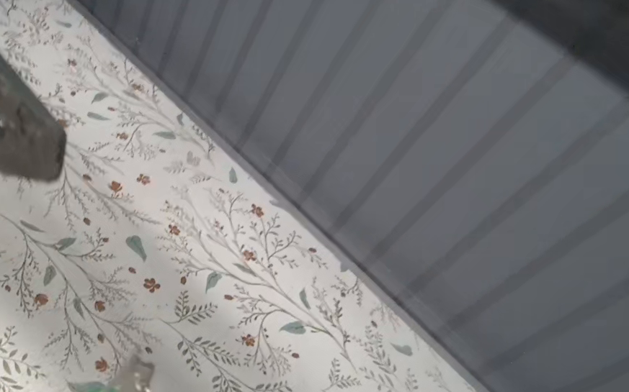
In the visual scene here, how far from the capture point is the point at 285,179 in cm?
69.3

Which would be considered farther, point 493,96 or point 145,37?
point 145,37

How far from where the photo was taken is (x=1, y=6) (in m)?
0.624

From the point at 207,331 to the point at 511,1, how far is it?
386mm

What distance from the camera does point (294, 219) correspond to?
0.640 meters

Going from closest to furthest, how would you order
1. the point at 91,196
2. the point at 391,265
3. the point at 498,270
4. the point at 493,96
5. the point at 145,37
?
the point at 91,196, the point at 493,96, the point at 498,270, the point at 391,265, the point at 145,37

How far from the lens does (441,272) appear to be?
63.4 cm

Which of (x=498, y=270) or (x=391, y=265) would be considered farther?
(x=391, y=265)

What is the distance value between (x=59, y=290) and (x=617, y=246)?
1.664 feet

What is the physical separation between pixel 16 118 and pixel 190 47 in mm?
638

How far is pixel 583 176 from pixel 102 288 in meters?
0.448

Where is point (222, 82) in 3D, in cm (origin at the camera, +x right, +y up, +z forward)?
(-13.1, 14.8, 69.6)

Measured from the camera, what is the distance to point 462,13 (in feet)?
1.817

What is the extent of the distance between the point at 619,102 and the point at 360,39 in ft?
0.744

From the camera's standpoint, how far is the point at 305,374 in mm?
483

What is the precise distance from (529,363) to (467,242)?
14.0 centimetres

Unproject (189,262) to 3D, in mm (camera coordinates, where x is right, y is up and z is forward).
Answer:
(-128, -64, 496)

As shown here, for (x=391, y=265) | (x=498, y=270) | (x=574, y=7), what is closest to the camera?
(x=574, y=7)

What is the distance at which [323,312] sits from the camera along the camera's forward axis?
1.825ft

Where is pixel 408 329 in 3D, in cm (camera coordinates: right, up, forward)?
(10.0, -14.7, 61.5)

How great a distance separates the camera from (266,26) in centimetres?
64.3

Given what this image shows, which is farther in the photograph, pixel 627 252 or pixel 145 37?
pixel 145 37

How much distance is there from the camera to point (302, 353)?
0.499 metres
